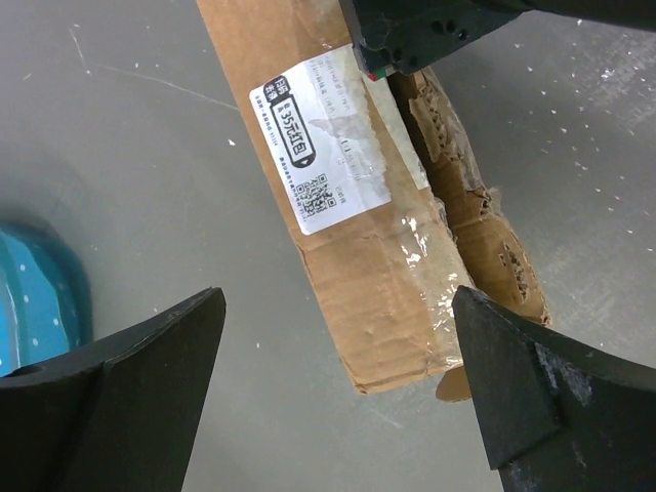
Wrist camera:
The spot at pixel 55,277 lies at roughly 37 cm from the camera.
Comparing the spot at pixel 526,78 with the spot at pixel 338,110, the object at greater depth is the spot at pixel 526,78.
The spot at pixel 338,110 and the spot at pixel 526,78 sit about 12 cm from each other.
